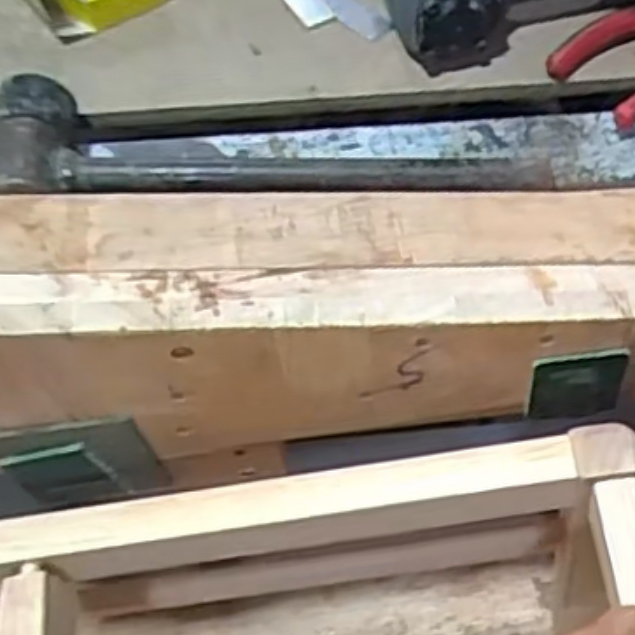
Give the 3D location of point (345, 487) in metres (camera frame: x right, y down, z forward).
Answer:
(0.016, 0.098, 0.555)

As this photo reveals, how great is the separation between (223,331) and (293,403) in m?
0.09

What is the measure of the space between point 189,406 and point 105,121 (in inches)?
7.44

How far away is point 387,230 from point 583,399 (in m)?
0.17

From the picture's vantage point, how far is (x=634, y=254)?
22.22 inches

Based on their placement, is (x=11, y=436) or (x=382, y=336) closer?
(x=382, y=336)

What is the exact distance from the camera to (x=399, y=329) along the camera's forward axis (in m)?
0.53

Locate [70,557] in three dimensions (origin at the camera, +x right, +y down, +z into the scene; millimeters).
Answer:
(-143, 140, 573)

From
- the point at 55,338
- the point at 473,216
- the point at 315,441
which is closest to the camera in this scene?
the point at 55,338

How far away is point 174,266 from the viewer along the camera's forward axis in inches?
21.27

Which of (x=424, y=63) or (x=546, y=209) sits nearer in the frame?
(x=546, y=209)

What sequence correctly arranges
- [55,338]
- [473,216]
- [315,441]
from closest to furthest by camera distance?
1. [55,338]
2. [473,216]
3. [315,441]

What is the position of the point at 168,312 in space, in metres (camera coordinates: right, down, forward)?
(-0.077, -0.002, 0.524)

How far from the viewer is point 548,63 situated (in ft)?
2.10

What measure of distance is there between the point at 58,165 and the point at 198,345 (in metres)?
0.14

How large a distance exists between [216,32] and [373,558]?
37.5cm

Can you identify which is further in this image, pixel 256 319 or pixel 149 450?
pixel 149 450

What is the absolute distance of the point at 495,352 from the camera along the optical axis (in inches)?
21.84

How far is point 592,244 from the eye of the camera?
0.57 metres

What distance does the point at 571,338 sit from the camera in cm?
54.7

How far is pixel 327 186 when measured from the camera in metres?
0.58

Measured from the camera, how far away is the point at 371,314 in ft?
1.73

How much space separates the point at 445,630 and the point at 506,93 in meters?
0.52
